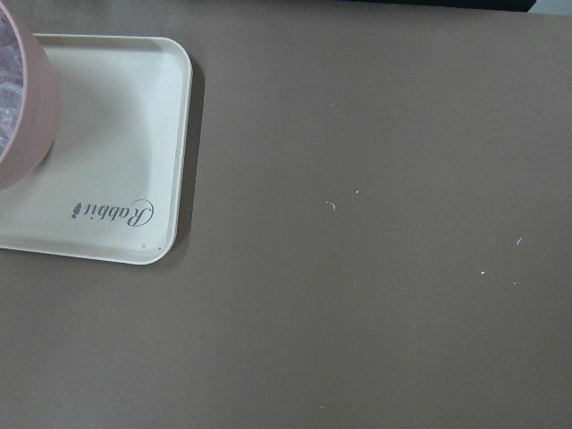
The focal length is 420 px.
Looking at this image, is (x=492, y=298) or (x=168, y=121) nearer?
(x=492, y=298)

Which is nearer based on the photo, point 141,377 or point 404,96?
point 404,96

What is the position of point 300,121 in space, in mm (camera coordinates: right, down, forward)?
(14, -91, 400)

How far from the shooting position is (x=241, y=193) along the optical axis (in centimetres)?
40.6

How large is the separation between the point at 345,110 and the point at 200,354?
0.27 m

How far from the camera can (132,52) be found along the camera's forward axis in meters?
0.42

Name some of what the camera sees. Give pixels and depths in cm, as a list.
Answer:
- white tray [99,161]: 42.1 cm

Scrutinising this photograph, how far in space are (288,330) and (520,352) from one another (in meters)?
0.21

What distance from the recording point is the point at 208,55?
16.37 inches

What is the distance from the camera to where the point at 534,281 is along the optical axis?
364mm

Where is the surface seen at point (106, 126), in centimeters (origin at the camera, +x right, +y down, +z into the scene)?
(-18.2, -9.2, 42.2)

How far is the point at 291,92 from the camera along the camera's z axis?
40.2cm

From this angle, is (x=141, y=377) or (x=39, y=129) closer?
(x=39, y=129)

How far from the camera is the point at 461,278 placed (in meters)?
0.37

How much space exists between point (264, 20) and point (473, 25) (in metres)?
0.20

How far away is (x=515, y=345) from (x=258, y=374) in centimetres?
23.3

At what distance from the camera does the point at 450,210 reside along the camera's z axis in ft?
1.24

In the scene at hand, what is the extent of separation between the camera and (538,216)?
36.6 cm
